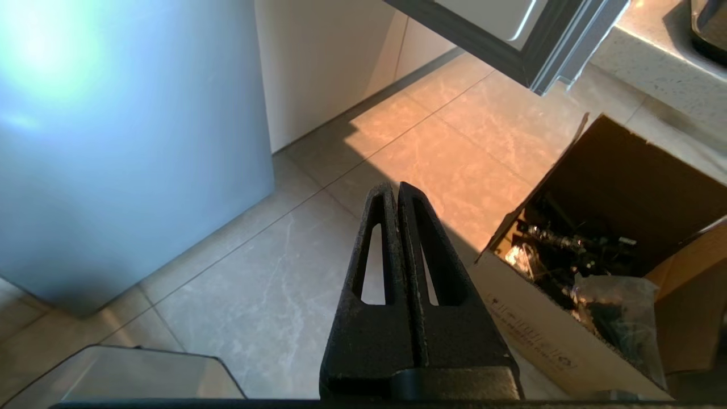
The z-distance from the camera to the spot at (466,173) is 127.4 cm.
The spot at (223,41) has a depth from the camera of 67.4 cm.
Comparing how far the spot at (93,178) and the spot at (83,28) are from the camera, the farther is the spot at (93,178).
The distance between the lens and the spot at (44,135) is 55.8 cm.
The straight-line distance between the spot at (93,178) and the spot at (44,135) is 11.9 cm.
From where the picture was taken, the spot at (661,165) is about 89.4 cm away.
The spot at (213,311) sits 94.6 cm from the camera.
